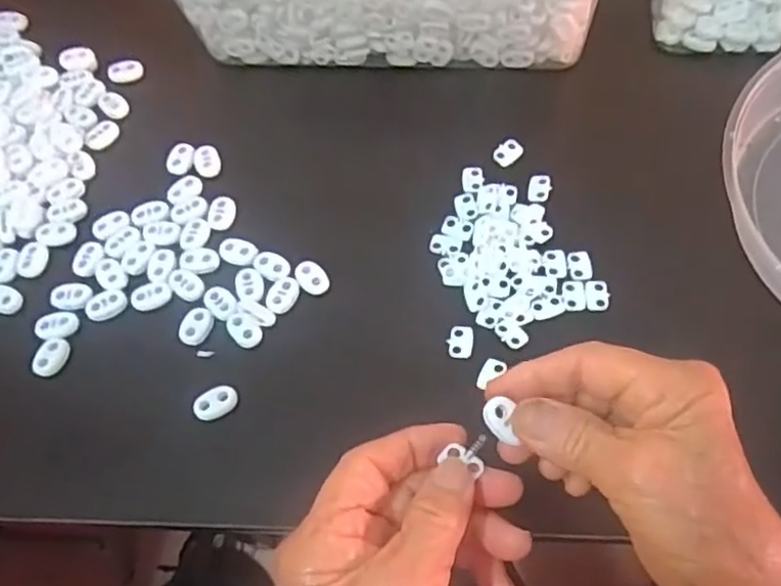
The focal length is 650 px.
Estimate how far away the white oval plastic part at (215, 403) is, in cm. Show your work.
Opposite edges: (194, 415), (237, 392)
True size ≈ 2.6 cm
Size in pixels = √((237 - 194)² + (415 - 392)²) = 49 px
Distance from the camera = focal length × true size / size in pixels = 650 × 2.6 / 49 = 34.5 cm
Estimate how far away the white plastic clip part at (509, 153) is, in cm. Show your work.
Opposite edges: (518, 142), (497, 164)
True size ≈ 1.9 cm
Size in pixels = √((518 - 497)² + (164 - 142)²) = 30 px
Distance from the camera = focal length × true size / size in pixels = 650 × 1.9 / 30 = 41.2 cm
